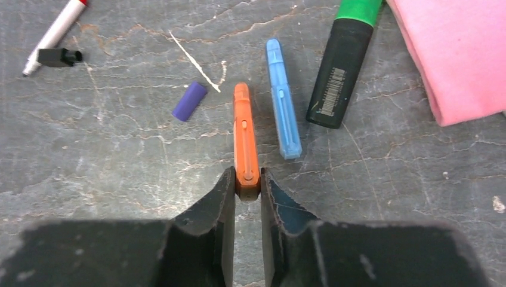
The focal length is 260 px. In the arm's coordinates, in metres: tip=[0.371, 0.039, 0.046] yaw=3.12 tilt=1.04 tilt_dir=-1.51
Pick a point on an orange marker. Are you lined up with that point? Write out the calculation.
Orange marker: at (244, 143)
Going straight down, the gripper lands at: (249, 173)
Error right in the image ~ -0.002 m
Error up in the image ~ 0.017 m
Image right, in the arm's axes = (cos(yaw), sin(yaw)) = (cos(3.12), sin(3.12)) = (-1.000, 0.022)
Image up, in the arm's axes = (-sin(yaw), cos(yaw)) = (-0.022, -1.000)
Move = error right * image right + error up * image up = -0.002 * (-1.000, 0.022) + 0.017 * (-0.022, -1.000) = (0.002, -0.017) m
New position = tip + move = (0.371, 0.039) + (0.002, -0.017) = (0.373, 0.022) m
Distance to move = sqrt(0.002**2 + (-0.017)**2) = 0.017 m
Lined up (within 0.02 m)? 0.017 < 0.02, so yes
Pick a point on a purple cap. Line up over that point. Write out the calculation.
Purple cap: at (196, 92)
Going straight down, the gripper lands at: (249, 173)
Error right in the image ~ -0.044 m
Error up in the image ~ 0.061 m
Image right, in the arm's axes = (cos(yaw), sin(yaw)) = (cos(3.12), sin(3.12)) = (-1.000, 0.022)
Image up, in the arm's axes = (-sin(yaw), cos(yaw)) = (-0.022, -1.000)
Move = error right * image right + error up * image up = -0.044 * (-1.000, 0.022) + 0.061 * (-0.022, -1.000) = (0.043, -0.062) m
New position = tip + move = (0.371, 0.039) + (0.043, -0.062) = (0.414, -0.023) m
Distance to move = sqrt(0.043**2 + (-0.062)**2) = 0.075 m
Already lined up (within 0.02 m)? 0.075 >= 0.02, so no
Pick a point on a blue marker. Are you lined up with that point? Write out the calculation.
Blue marker: at (290, 147)
Going straight down, the gripper lands at: (249, 173)
Error right in the image ~ 0.024 m
Error up in the image ~ 0.016 m
Image right, in the arm's axes = (cos(yaw), sin(yaw)) = (cos(3.12), sin(3.12)) = (-1.000, 0.022)
Image up, in the arm's axes = (-sin(yaw), cos(yaw)) = (-0.022, -1.000)
Move = error right * image right + error up * image up = 0.024 * (-1.000, 0.022) + 0.016 * (-0.022, -1.000) = (-0.024, -0.015) m
New position = tip + move = (0.371, 0.039) + (-0.024, -0.015) = (0.347, 0.024) m
Distance to move = sqrt((-0.024)**2 + (-0.015)**2) = 0.028 m
Lined up (within 0.02 m)? 0.028 >= 0.02, so no
